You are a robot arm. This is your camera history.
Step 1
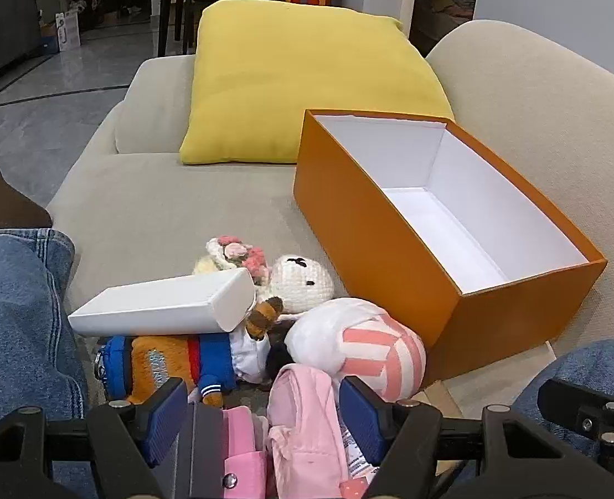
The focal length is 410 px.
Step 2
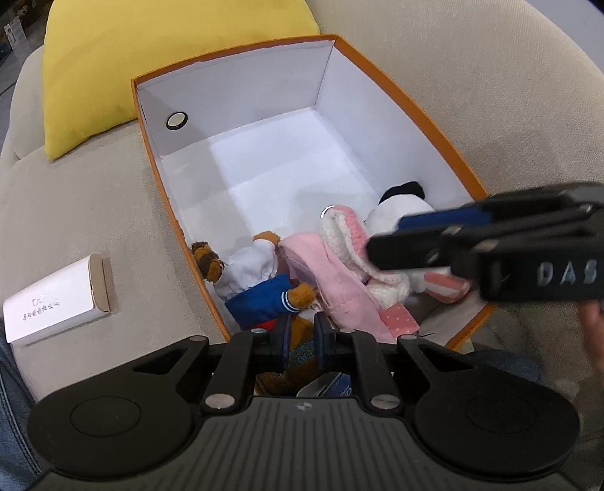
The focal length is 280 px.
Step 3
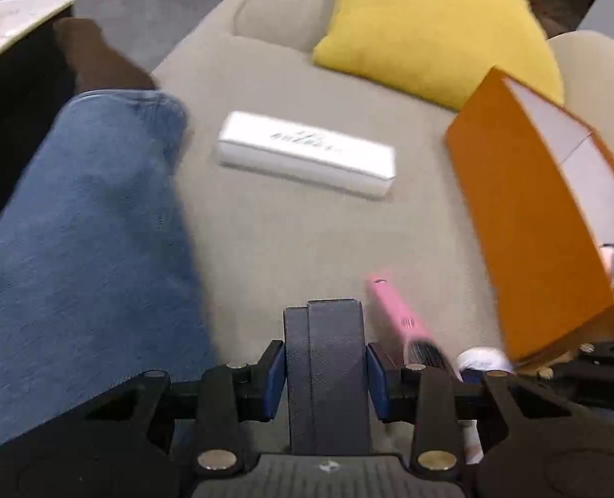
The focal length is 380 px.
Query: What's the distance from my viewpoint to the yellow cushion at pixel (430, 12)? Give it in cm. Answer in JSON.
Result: {"answer_cm": 41.7}
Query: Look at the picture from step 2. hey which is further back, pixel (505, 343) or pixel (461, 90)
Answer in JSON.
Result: {"answer": "pixel (505, 343)"}
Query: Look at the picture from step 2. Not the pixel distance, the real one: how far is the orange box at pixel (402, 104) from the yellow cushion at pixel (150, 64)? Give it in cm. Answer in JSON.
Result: {"answer_cm": 27.5}
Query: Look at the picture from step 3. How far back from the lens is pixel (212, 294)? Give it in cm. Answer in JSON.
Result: {"answer_cm": 22.9}
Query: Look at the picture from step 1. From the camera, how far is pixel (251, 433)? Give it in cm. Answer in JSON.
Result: {"answer_cm": 24.2}
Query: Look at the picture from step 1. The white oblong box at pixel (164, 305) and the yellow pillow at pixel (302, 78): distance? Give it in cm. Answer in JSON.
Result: {"answer_cm": 42.6}
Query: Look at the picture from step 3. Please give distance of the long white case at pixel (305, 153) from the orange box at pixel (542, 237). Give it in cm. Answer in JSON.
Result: {"answer_cm": 20.0}
